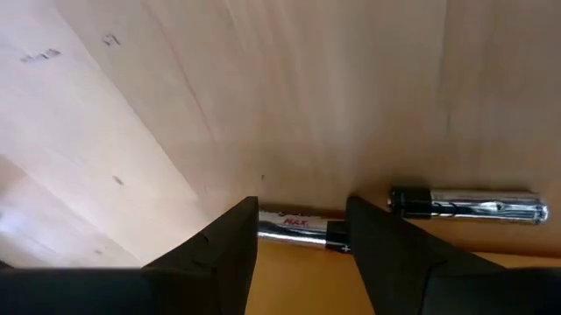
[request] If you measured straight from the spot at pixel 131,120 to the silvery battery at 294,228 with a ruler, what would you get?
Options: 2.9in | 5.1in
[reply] 2.9in
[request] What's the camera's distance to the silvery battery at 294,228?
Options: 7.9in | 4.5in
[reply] 4.5in
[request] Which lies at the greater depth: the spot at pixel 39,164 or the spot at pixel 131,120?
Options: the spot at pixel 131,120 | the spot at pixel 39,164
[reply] the spot at pixel 39,164
